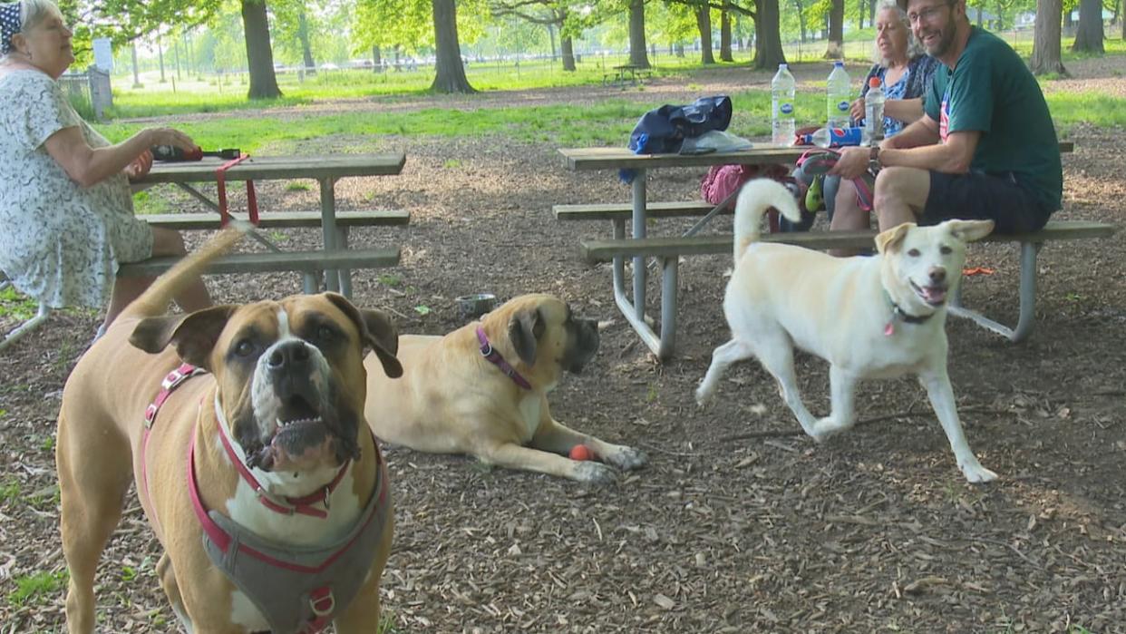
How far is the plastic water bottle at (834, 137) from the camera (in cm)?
588.3
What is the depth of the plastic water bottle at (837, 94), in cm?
618.8
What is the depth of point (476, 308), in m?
6.18
